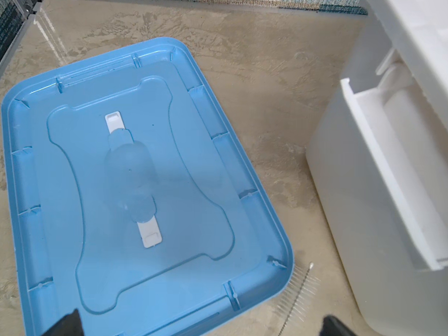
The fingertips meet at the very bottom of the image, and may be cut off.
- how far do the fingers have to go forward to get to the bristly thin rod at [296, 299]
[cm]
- About 10.0 cm.
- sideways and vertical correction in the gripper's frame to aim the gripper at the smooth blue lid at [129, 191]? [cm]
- Aligning the claw with the smooth blue lid at [129, 191] in the tool frame takes 7.4 cm to the left and 3.3 cm down.
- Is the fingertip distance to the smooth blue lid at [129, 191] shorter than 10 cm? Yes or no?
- No.
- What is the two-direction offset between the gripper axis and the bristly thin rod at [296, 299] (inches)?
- It's 3.6 in to the right and 4.0 in down in the gripper's frame.
